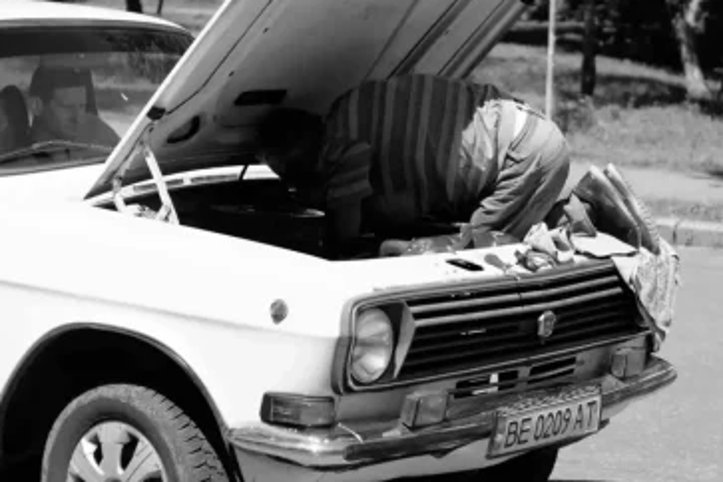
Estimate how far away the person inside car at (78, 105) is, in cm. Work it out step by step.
Edge pixels: (31, 135), (118, 135)
True size ≈ 30.3 cm
Apparent size = 118 - 31 = 87 px
Focal length ≈ 1640 px
Distance from the camera = focal length * true size / apparent size = 1640 * 30.3 / 87 = 571.2 cm
